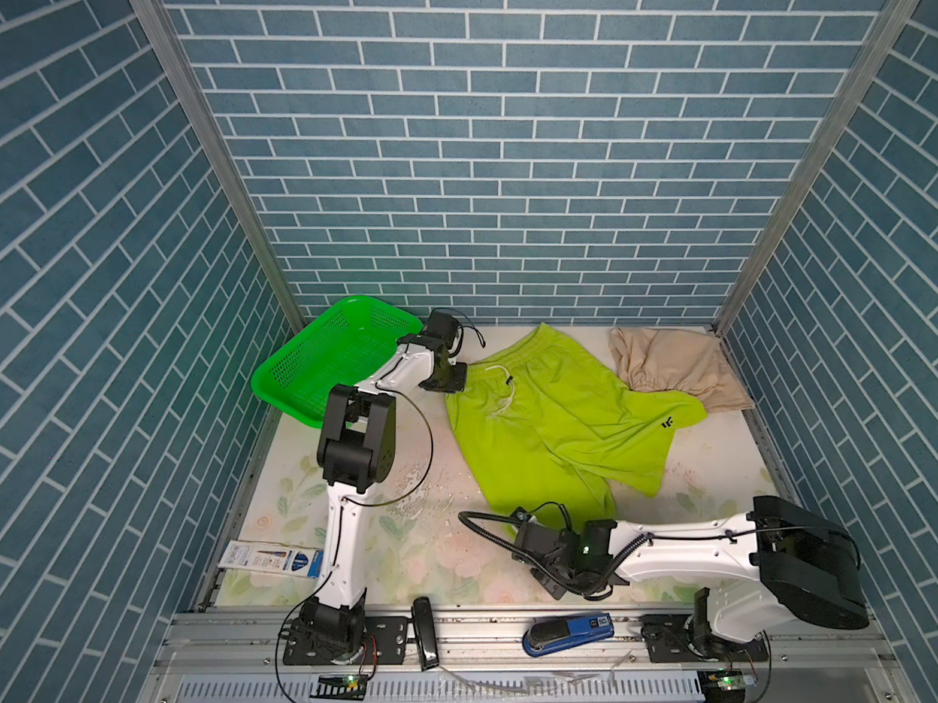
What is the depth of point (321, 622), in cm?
65.1
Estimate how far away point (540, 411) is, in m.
1.037
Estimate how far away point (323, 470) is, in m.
0.620
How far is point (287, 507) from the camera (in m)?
0.918
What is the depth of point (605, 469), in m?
0.958
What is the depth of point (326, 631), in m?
0.668
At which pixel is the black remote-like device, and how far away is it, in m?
(421, 613), 0.746 m
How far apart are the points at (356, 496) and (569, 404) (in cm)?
59.7
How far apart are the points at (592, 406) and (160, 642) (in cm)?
94.5
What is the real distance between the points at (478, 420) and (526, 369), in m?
0.198
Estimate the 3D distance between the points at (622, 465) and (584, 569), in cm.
42.0
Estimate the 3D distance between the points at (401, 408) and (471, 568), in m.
0.411
